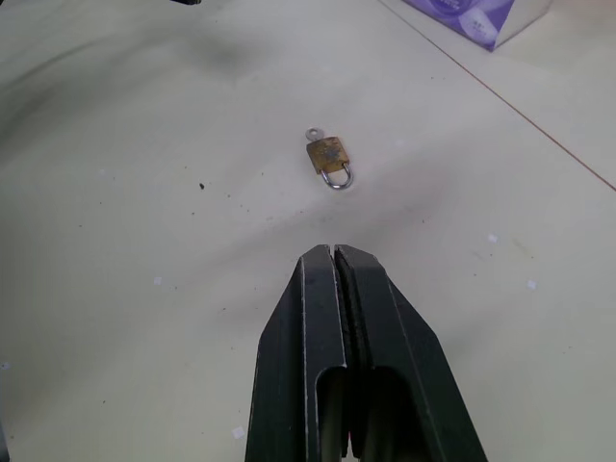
The estimated depth of the surface at (192, 94) from the camera is 29.1 centimetres.
The estimated depth of the surface at (517, 238) from the camera is 22.7 centimetres.
The estimated depth of the surface at (529, 132) from the camera is 26.5 centimetres.
